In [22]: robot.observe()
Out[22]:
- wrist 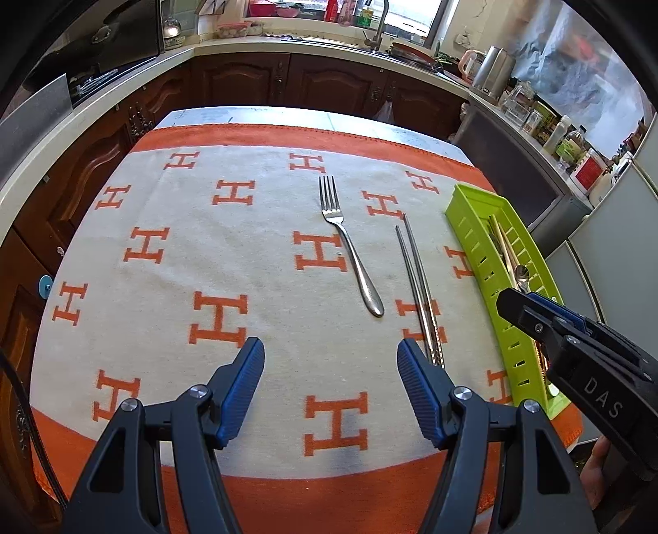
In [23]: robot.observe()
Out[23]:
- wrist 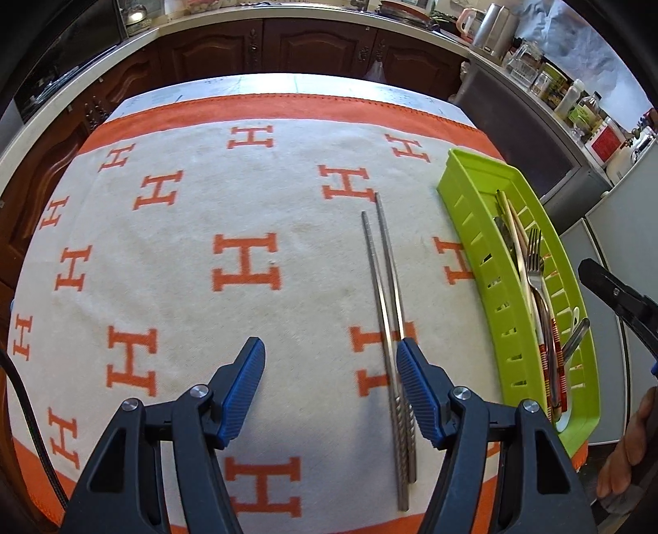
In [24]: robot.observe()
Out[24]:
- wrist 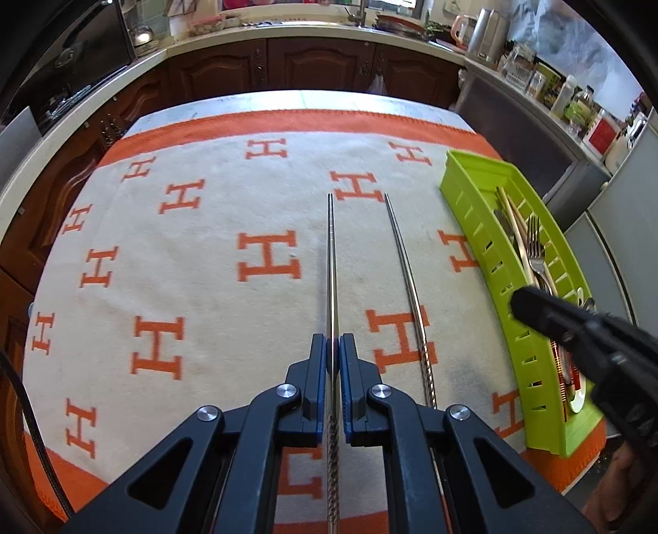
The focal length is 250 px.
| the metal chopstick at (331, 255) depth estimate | 18.8 centimetres |
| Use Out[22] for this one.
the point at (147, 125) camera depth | 43.8 centimetres |
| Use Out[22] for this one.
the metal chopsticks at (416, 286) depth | 23.2 centimetres |
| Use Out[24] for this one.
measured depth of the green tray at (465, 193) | 20.2 centimetres |
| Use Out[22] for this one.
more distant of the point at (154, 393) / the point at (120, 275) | the point at (120, 275) |
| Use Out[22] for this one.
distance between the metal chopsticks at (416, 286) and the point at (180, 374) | 21.8 centimetres |
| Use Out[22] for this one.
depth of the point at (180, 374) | 15.4 centimetres |
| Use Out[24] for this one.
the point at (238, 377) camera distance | 14.4 centimetres |
